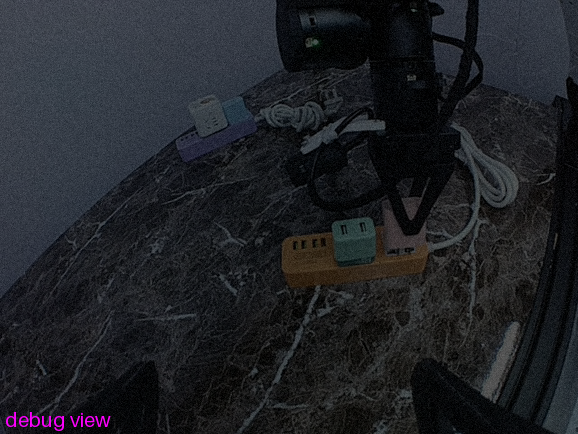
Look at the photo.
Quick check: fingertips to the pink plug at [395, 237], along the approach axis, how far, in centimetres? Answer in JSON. {"value_cm": 19.2}
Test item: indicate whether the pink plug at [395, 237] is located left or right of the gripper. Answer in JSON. {"value": "right"}
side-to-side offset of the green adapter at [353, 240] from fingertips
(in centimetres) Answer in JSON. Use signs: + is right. {"right_cm": 6.2}
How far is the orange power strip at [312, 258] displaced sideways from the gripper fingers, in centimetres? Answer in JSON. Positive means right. {"right_cm": 3.0}
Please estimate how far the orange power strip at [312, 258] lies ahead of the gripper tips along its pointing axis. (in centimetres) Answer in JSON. {"value_cm": 21.9}
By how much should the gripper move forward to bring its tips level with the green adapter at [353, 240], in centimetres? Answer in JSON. {"value_cm": 18.4}
